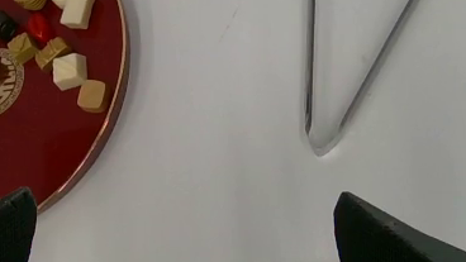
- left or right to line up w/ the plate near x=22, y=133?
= left
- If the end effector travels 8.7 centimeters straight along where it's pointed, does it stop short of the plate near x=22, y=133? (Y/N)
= Y
